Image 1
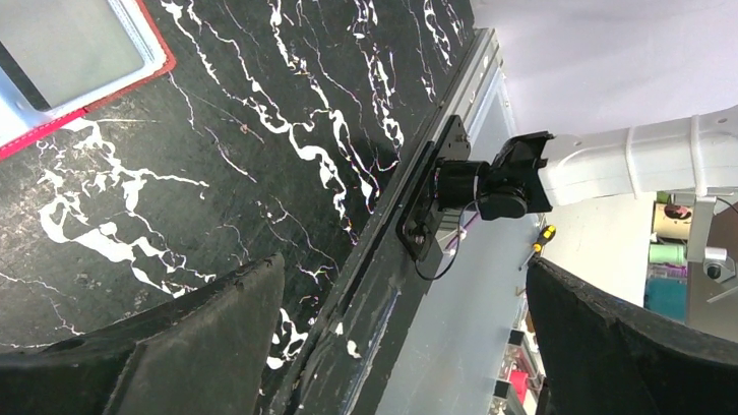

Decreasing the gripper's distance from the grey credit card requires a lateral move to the left.
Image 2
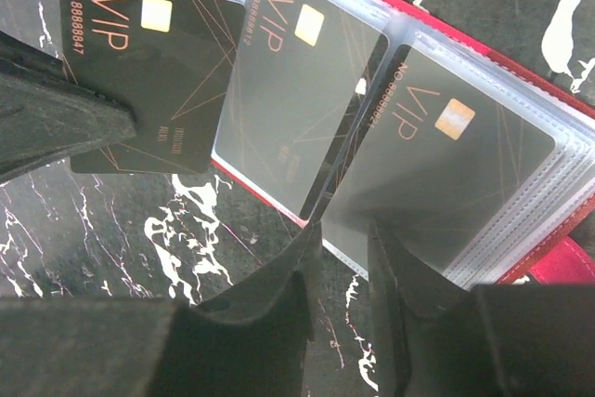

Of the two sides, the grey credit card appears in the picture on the right.
